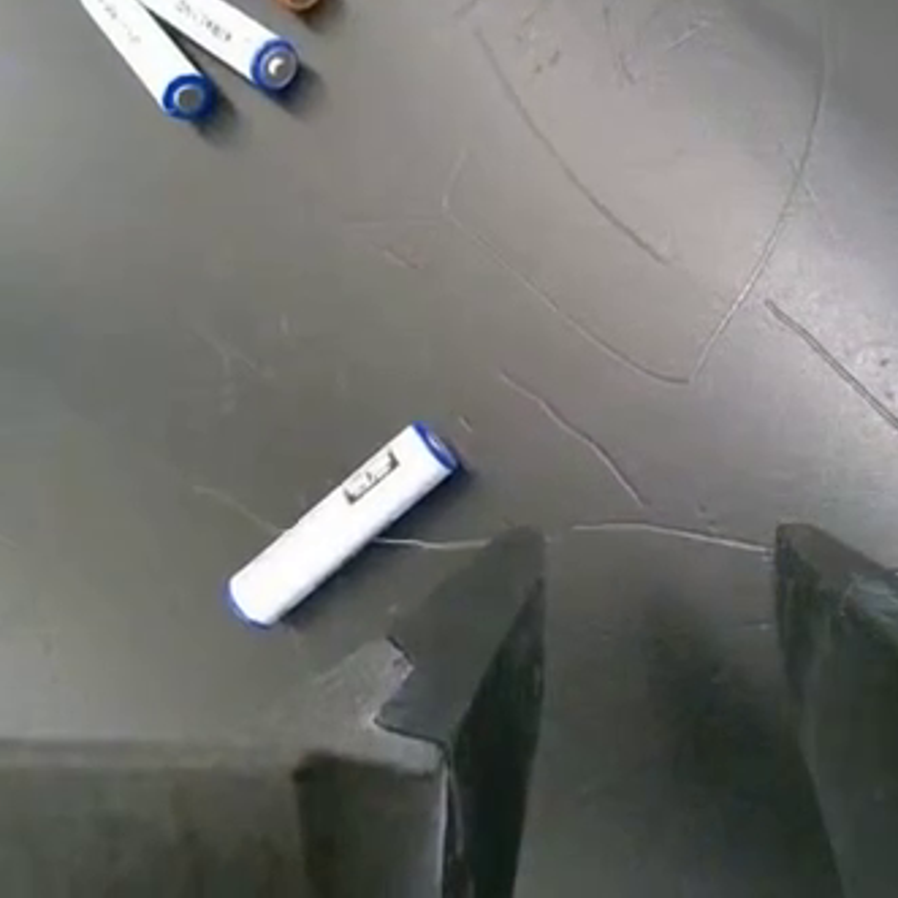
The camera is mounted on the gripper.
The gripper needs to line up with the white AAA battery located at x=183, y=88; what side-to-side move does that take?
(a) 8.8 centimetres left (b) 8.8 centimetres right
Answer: a
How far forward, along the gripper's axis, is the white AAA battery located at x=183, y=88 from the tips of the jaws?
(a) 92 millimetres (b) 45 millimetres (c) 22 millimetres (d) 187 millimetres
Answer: a
